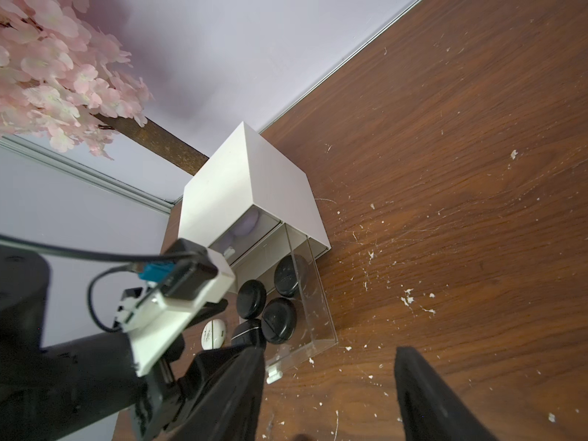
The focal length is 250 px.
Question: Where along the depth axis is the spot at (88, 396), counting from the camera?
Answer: 17.9cm

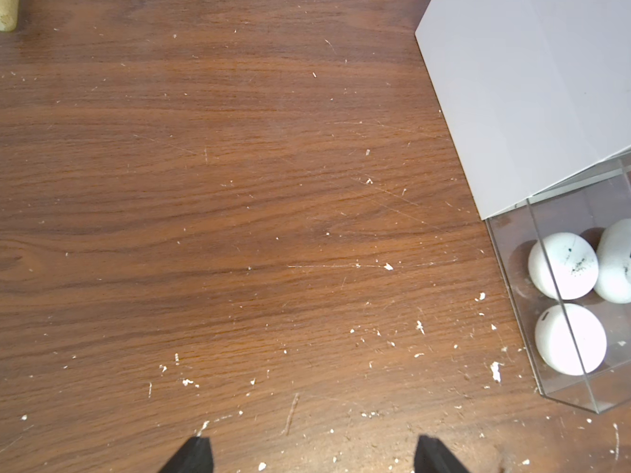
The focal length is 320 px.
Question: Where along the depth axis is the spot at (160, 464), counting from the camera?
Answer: 20.0cm

